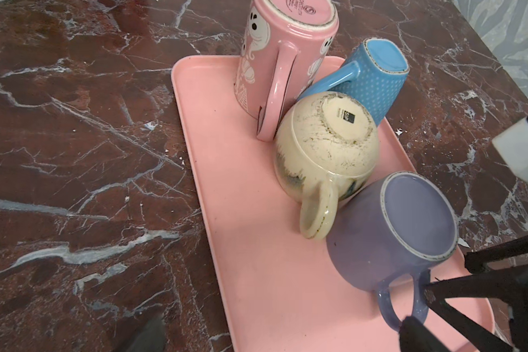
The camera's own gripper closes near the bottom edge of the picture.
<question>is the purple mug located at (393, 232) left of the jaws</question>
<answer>No</answer>
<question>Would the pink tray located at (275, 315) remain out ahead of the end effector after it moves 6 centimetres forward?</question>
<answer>Yes</answer>
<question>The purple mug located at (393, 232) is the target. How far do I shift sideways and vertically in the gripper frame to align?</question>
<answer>You'd move 8.5 centimetres to the right and 3.8 centimetres down.</answer>
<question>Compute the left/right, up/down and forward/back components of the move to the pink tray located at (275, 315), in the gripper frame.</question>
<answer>The hand-frame displacement from the fingertips to the pink tray located at (275, 315) is 0.6 centimetres to the left, 11.6 centimetres down and 9.9 centimetres forward.</answer>
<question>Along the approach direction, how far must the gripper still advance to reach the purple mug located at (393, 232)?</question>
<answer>I'd say 10.5 centimetres.</answer>
